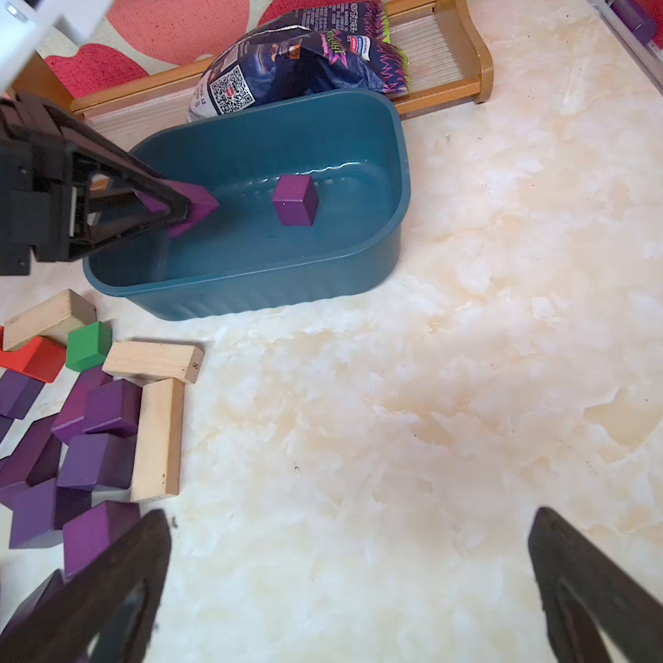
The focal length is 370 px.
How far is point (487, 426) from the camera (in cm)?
23.2
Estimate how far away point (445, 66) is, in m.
0.399
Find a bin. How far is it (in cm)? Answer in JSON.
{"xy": [273, 280], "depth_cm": 25.6}
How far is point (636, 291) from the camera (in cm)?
25.3
